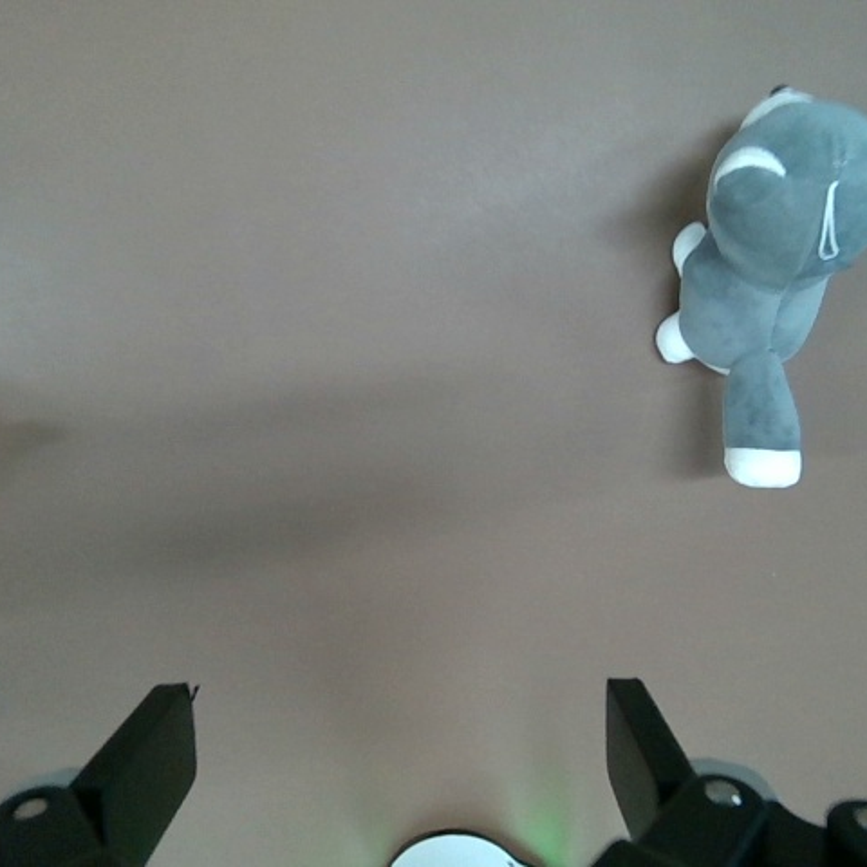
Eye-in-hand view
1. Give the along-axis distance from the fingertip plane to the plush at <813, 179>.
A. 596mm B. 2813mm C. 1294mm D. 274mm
D
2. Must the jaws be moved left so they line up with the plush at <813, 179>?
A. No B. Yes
A
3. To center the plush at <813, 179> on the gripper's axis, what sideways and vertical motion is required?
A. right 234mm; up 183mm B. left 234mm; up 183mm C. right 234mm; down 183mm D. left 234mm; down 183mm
A
